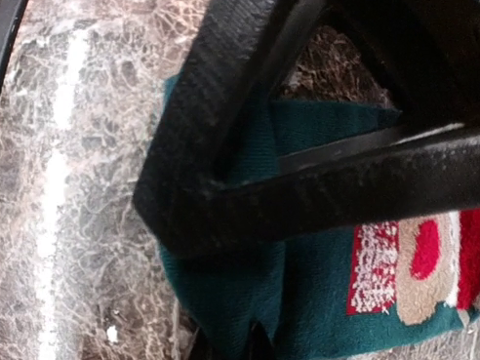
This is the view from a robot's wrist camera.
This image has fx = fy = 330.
Measured from the fingertips, the black edge rail at pixel (11, 7) is 0.120 m away.
